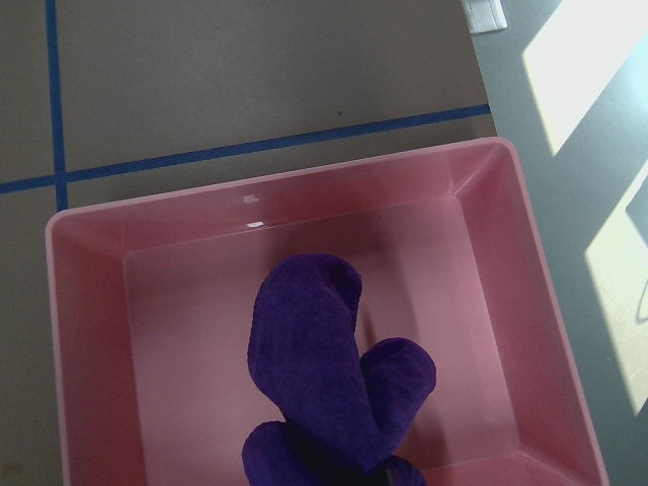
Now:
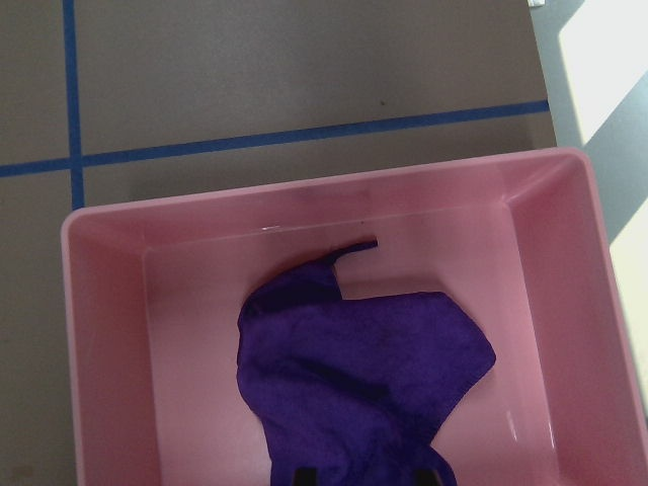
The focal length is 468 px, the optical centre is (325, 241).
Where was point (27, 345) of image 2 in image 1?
[17, 349]
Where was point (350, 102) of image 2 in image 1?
[311, 114]
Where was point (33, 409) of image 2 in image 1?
[24, 409]
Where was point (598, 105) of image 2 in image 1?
[564, 118]
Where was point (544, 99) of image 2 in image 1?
[485, 103]
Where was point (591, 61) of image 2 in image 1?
[554, 77]
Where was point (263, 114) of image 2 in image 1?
[232, 128]
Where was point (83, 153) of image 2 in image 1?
[67, 170]
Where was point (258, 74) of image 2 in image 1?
[226, 92]
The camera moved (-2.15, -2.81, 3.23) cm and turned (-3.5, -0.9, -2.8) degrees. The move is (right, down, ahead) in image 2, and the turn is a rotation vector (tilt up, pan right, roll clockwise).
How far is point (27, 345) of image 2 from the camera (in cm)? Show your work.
In image 1: (17, 349)
Lens distortion: small
With the camera's turn undone = (17, 349) rotated by (3.5, 0.9, 2.8) degrees = (27, 304)
Shift in y = 304 - 345 = -41 px
Pixels from centre = 304 - 241 = 63 px
Depth = (focal length * move down - pixels from centre * move ahead) / shift = (468 * (-2.81) - 63 * 3.23) / (-41) = (-1315.08 - 203.49) / (-41) = -1518.57 / (-41) = 37.0 cm
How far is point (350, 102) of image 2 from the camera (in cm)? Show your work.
In image 1: (311, 114)
Lens distortion: small
With the camera's turn undone = (311, 114) rotated by (3.5, 0.9, 2.8) degrees = (325, 82)
Shift in x = 325 - 350 = -25 px
Pixels from centre = 325 - 325 = 0 px
Depth = (focal length * move right - pixels from centre * move ahead) / shift = (468 * (-2.15) - 0 * 3.23) / (-25) = (-1006.2 - 0) / (-25) = -1006.2 / (-25) = 40.2 cm
